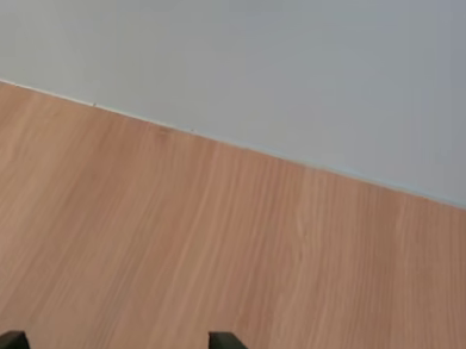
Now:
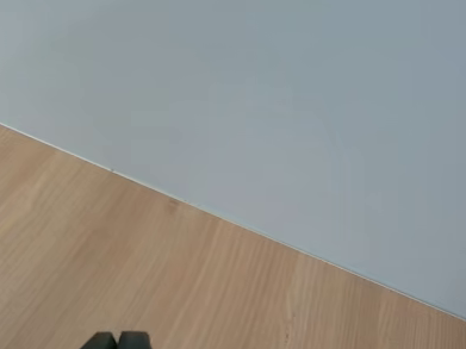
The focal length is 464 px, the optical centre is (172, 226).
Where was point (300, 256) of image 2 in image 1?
[307, 170]
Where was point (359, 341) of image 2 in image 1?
[377, 251]
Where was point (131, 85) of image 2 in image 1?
[97, 3]
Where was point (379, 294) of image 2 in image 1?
[395, 200]
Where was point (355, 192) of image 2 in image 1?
[360, 89]
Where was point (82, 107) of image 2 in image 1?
[50, 39]
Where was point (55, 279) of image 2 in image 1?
[48, 228]
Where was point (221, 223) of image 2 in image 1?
[217, 146]
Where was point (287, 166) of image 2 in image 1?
[281, 71]
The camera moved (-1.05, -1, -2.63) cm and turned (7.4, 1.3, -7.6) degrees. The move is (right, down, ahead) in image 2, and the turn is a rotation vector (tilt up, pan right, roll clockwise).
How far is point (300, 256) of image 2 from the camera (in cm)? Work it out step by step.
In image 1: (307, 170)
Lens distortion: small
Corrected for the turn = (307, 170) rotated by (-7.4, -1.3, 7.6) degrees = (297, 248)
Shift in y = 248 - 256 = -8 px, too small to triangulate
Depth ≈ 44.2 cm
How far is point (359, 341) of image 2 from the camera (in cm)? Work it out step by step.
In image 1: (377, 251)
Lens distortion: small
Corrected for the turn = (377, 251) rotated by (-7.4, -1.3, 7.6) degrees = (359, 338)
Shift in y = 338 - 341 = -3 px, too small to triangulate
Depth ≈ 39.2 cm
